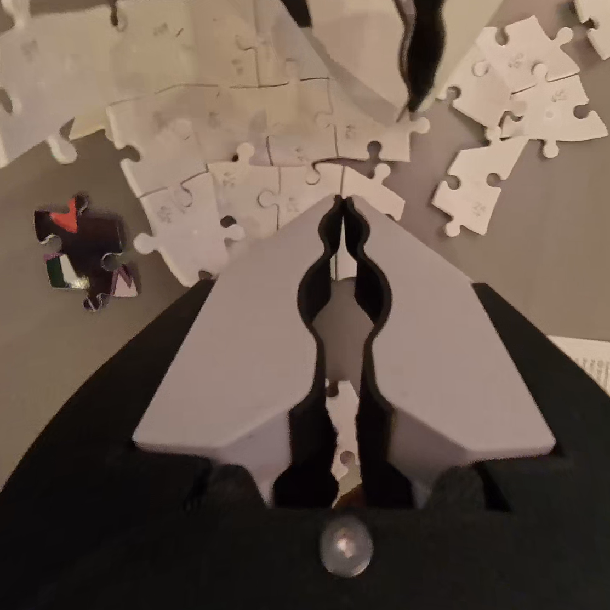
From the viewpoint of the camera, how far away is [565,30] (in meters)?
0.143

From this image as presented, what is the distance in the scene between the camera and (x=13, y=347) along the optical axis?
0.543 feet

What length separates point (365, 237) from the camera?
0.362 ft

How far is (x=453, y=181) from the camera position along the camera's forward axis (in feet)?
0.517

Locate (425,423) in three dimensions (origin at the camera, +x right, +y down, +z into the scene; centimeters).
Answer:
(1.9, 1.7, 6.9)

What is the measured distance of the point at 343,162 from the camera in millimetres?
156

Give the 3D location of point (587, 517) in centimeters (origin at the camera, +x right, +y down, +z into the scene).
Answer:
(3.6, 2.6, 5.8)

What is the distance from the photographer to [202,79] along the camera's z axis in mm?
148

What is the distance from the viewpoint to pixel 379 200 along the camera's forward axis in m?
0.156

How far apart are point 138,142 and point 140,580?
135 millimetres

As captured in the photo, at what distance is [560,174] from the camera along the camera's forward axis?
6.17 inches

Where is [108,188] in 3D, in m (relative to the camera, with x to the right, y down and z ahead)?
(-0.068, -0.042, 0.156)

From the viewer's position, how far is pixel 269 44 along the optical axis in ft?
0.481
